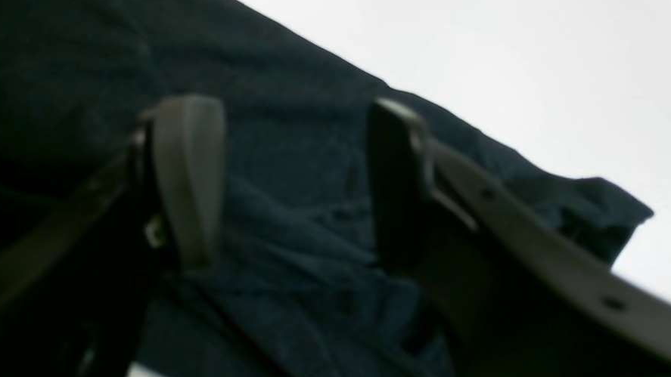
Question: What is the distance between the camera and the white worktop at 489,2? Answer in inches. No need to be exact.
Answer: ~9 inches

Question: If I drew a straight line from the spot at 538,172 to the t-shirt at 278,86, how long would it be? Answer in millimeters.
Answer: ~131 millimeters

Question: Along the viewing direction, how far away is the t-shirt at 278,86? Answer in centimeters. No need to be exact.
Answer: ~16 centimeters

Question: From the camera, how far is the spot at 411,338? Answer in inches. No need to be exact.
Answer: ~7 inches

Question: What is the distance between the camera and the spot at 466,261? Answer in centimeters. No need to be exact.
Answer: ~8 centimeters

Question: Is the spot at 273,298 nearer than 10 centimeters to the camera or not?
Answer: no

